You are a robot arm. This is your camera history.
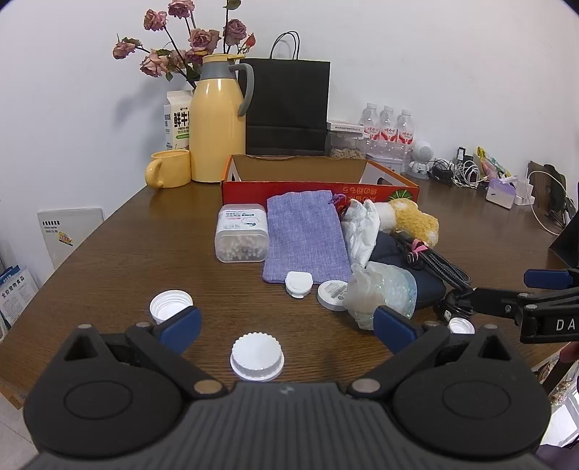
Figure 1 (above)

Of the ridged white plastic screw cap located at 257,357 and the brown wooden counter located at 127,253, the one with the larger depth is the brown wooden counter.
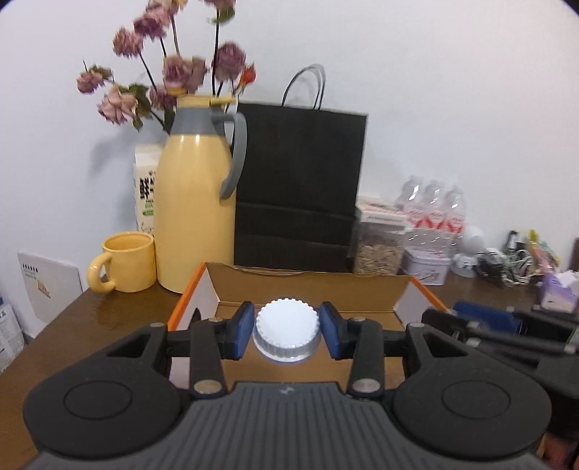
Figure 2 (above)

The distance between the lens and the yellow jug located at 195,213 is 38.2 cm.
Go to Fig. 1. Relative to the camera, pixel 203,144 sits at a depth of 57.5 cm.
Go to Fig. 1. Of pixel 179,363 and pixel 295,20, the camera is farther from pixel 295,20.
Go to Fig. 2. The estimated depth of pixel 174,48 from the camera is 50.4 cm.
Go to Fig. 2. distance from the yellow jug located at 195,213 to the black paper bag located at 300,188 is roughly 21.9 cm
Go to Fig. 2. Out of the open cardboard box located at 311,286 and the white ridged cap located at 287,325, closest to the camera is the white ridged cap.
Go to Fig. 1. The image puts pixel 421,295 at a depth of 24.5 cm.
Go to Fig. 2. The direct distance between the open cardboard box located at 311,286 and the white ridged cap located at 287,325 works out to 26.9 cm.
